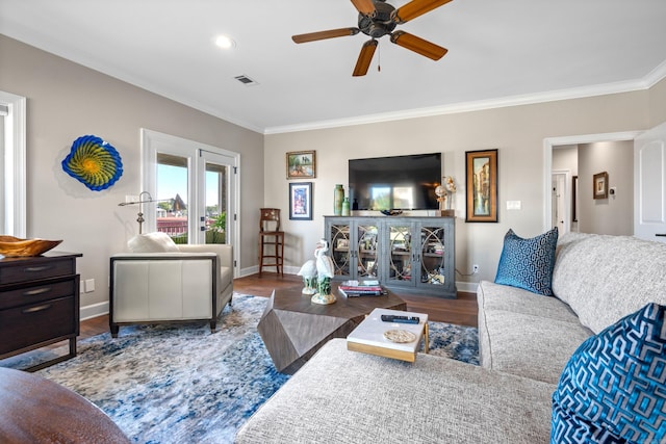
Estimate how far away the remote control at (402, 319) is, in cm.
143.0
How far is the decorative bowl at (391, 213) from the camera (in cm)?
421.9
